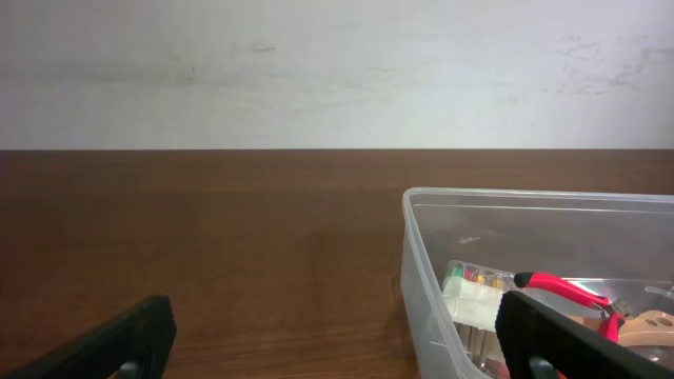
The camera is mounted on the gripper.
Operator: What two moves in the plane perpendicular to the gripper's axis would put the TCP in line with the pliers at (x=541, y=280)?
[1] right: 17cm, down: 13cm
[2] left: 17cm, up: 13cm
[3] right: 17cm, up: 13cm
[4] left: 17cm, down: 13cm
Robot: [1] right: 17cm, down: 13cm
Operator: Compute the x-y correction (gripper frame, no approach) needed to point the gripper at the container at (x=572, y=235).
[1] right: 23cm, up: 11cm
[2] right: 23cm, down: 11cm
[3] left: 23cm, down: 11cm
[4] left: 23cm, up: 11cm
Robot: [2] right: 23cm, down: 11cm
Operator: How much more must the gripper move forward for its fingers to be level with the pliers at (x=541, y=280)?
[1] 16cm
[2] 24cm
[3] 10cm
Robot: [1] 16cm
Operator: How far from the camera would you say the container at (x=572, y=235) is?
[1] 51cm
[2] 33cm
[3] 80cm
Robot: [2] 33cm
